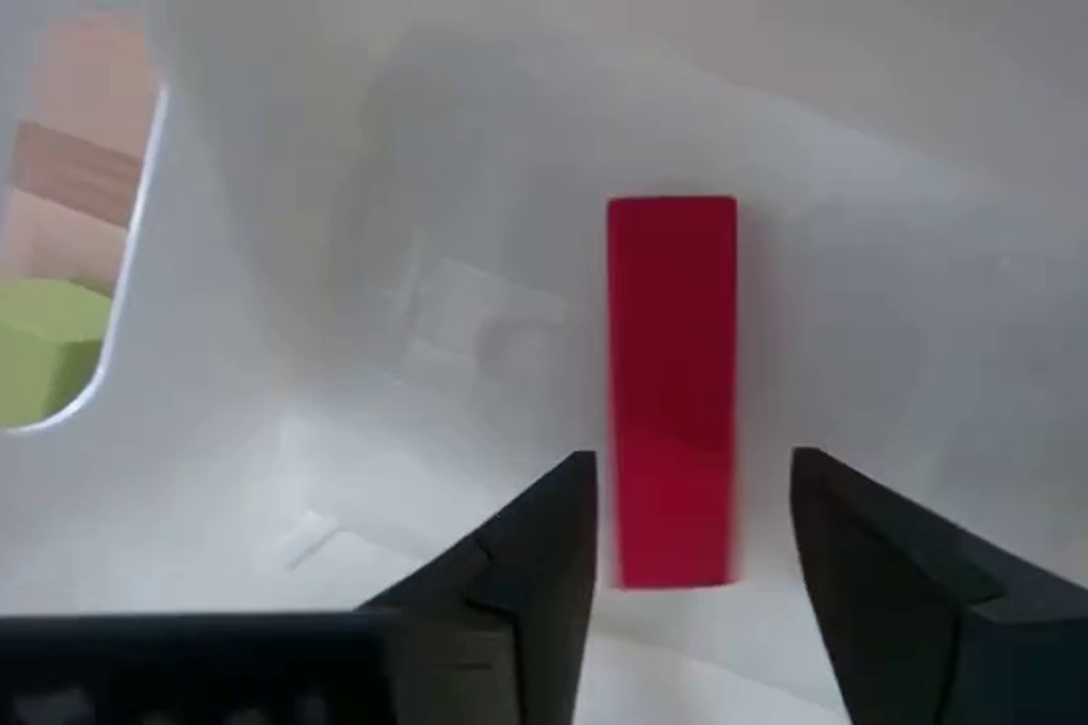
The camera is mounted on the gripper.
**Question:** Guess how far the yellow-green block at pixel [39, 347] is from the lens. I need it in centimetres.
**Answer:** It's about 12.8 cm away.

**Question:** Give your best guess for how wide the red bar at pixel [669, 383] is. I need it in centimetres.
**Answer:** 2.5 cm or so.

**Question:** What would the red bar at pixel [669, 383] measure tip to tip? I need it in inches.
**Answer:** It's 3.1 in long.

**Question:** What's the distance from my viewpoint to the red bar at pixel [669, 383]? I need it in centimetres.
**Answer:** Roughly 12.8 cm from the viewpoint.

